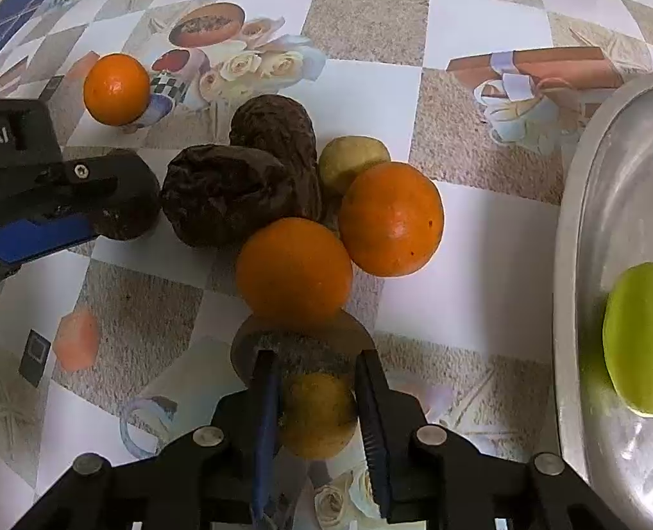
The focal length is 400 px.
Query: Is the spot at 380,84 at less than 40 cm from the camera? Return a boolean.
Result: True
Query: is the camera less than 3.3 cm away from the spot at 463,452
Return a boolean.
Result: False
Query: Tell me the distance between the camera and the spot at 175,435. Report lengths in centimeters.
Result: 12.9
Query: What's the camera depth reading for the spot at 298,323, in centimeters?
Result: 12.0
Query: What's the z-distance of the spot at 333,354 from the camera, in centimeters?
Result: 13.3
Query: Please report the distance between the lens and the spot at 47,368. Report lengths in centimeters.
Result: 14.7
